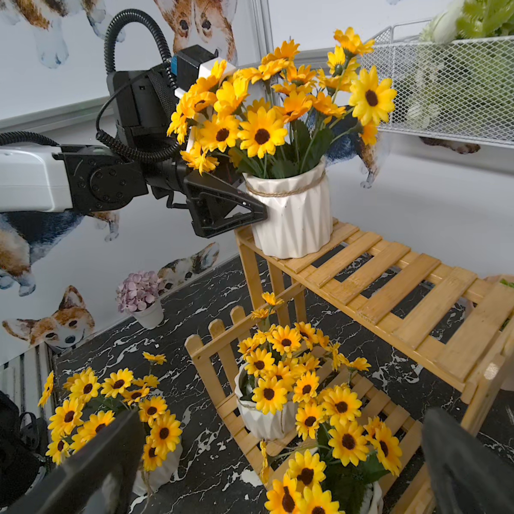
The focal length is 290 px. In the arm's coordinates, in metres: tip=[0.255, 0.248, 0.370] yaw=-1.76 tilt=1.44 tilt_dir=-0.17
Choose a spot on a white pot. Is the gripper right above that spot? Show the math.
White pot: pixel (296, 229)
Going straight down, the gripper lands: below the image
Error right in the image ≈ 0.005 m
Error up in the image ≈ 0.206 m
Image right, in the arm's axes = (cos(yaw), sin(yaw)) = (cos(-1.76), sin(-1.76)) = (-0.188, -0.982)
Image up, in the arm's axes = (-sin(yaw), cos(yaw)) = (0.982, -0.188)
Move = error right × image right + error up × image up = 0.005 × (-0.188, -0.982) + 0.206 × (0.982, -0.188) = (0.201, -0.044) m
New position = tip + move = (0.255, 0.248) + (0.201, -0.044) = (0.456, 0.204) m
Length of the move = √(0.201² + (-0.044)²) = 0.206 m
Lined up (within 0.02 m)? 0.206 ≥ 0.02, so no
